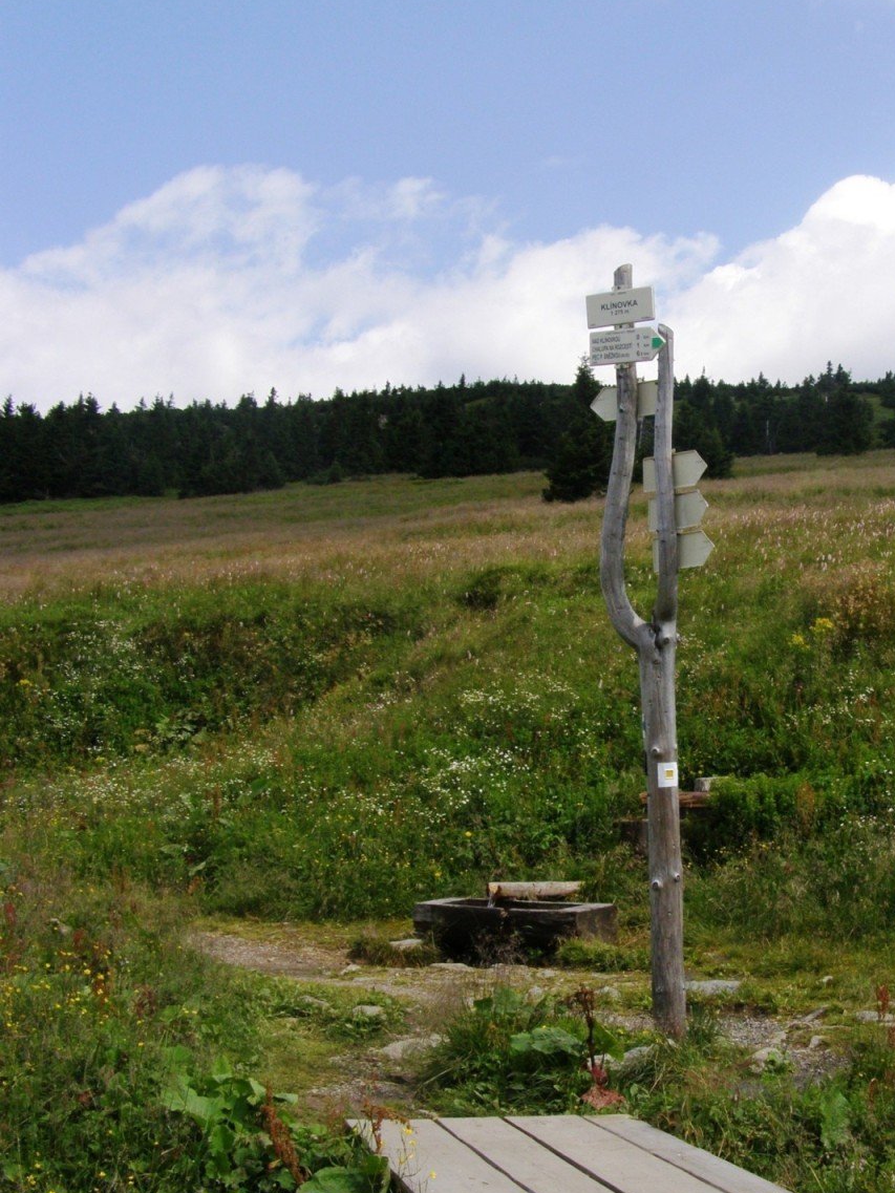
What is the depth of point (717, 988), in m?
8.617
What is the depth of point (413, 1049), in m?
6.926
